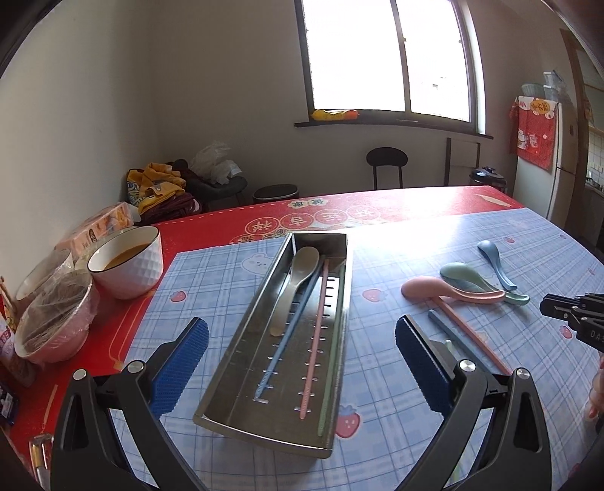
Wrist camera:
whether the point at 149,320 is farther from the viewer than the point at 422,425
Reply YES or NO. YES
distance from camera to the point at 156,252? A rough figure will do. The depth is 12 inches.
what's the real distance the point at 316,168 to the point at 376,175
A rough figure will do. That's roughly 14 inches.
